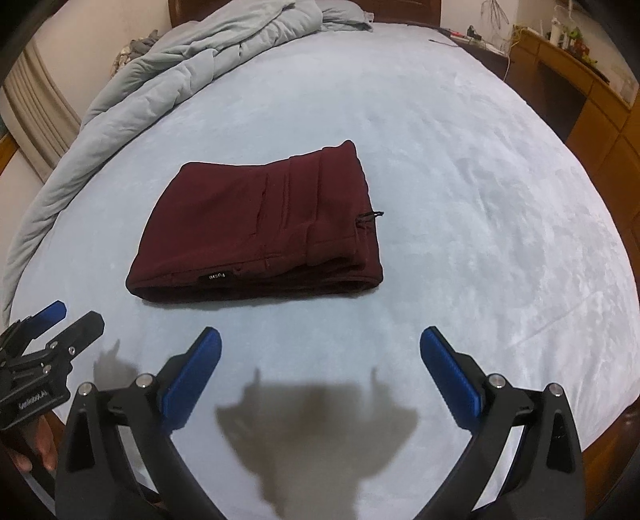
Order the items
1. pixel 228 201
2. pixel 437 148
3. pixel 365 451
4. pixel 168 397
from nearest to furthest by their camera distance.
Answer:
pixel 168 397, pixel 365 451, pixel 228 201, pixel 437 148

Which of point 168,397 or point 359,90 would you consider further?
point 359,90

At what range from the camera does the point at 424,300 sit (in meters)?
0.23

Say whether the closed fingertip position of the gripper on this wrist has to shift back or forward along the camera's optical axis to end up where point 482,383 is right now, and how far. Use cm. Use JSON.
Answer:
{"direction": "back", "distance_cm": 6.3}

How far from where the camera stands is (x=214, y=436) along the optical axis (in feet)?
0.61

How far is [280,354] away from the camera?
0.22m

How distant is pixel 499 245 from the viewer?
24.5 centimetres

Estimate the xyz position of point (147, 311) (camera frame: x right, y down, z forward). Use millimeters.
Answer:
(-226, 62, 258)

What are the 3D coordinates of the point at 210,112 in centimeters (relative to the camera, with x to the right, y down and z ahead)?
(-27.9, -38.4, 48.9)

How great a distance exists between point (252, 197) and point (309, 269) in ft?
0.39

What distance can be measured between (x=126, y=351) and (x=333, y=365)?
0.27m

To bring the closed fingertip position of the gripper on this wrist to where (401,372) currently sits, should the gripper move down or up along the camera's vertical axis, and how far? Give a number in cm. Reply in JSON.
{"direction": "down", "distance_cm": 6.3}

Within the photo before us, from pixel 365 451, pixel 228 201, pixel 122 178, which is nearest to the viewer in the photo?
pixel 365 451

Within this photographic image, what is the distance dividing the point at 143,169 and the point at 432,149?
582 mm

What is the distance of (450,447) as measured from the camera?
160 mm

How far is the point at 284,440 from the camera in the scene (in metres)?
0.18

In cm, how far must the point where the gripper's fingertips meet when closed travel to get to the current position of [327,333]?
10.3

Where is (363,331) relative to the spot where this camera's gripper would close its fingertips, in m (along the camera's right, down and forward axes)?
(0.040, 0.027, 0.095)

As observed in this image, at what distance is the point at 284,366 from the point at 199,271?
0.385ft

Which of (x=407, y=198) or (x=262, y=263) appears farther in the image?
(x=407, y=198)

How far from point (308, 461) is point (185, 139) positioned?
2.018 feet

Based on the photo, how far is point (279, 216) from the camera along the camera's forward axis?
0.23m

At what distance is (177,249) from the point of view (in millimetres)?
231

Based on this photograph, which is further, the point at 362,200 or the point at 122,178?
the point at 122,178

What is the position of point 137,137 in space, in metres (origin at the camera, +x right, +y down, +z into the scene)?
(-0.552, -0.381, 0.508)

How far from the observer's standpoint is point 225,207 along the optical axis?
26.1 cm

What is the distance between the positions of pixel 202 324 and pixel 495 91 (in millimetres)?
924
